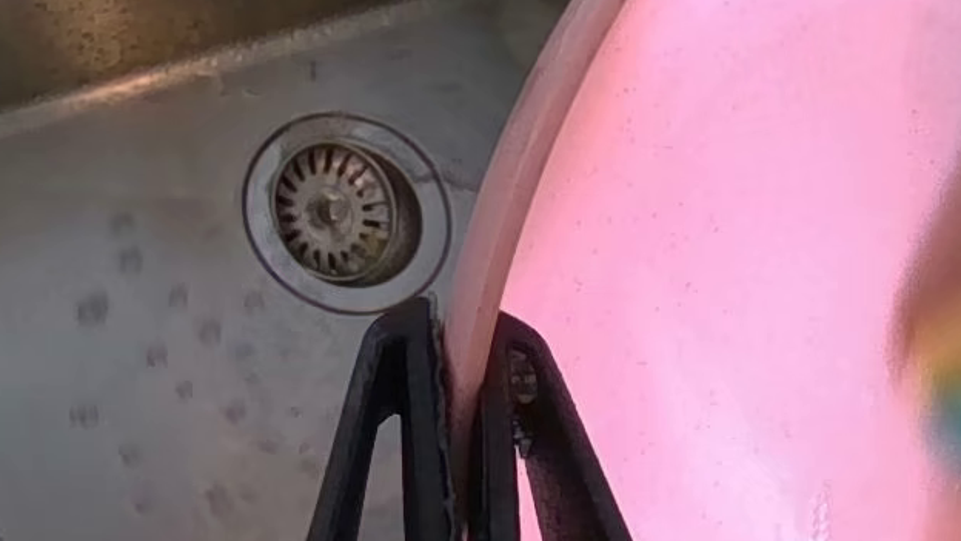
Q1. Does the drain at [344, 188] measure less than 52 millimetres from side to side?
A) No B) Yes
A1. A

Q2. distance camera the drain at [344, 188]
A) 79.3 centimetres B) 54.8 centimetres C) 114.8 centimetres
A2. B

